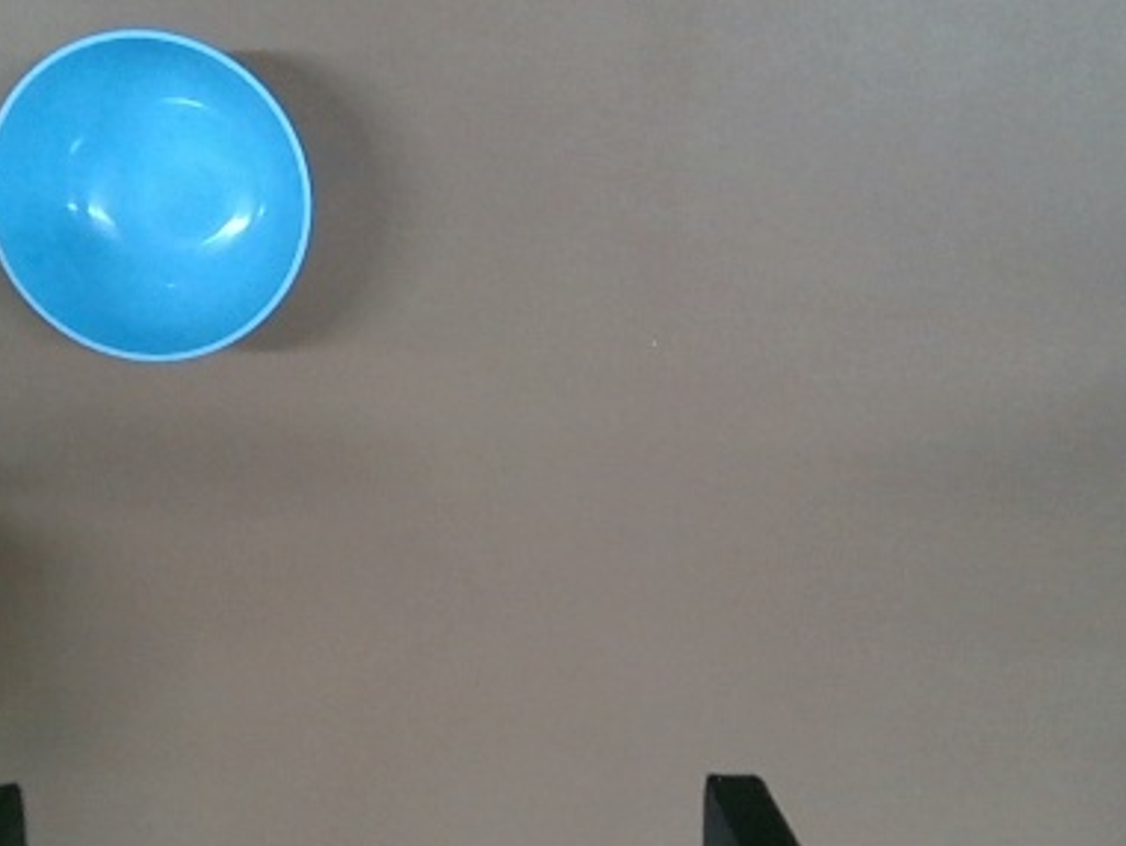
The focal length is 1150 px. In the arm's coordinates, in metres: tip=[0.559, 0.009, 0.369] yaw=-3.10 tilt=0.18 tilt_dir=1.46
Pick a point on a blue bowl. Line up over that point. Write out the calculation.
Blue bowl: at (149, 196)
Where the gripper would land: (442, 284)
Offset right in the picture ≈ -0.131 m
Offset up in the picture ≈ 0.044 m
Picture right, in the arm's axes = (cos(yaw), sin(yaw)) = (cos(-3.10), sin(-3.10)) = (-0.999, -0.042)
Picture up, in the arm's axes = (-sin(yaw), cos(yaw)) = (0.042, -0.999)
Move = offset right × picture right + offset up × picture up = -0.131 × (-0.999, -0.042) + 0.044 × (0.042, -0.999) = (0.133, -0.038) m
Target = tip + move = (0.559, 0.009) + (0.133, -0.038) = (0.692, -0.029) m
Distance to move = √(0.133² + (-0.038)²) = 0.138 m
Lined up before moving (within 0.02 m)? 0.138 ≥ 0.02, so no
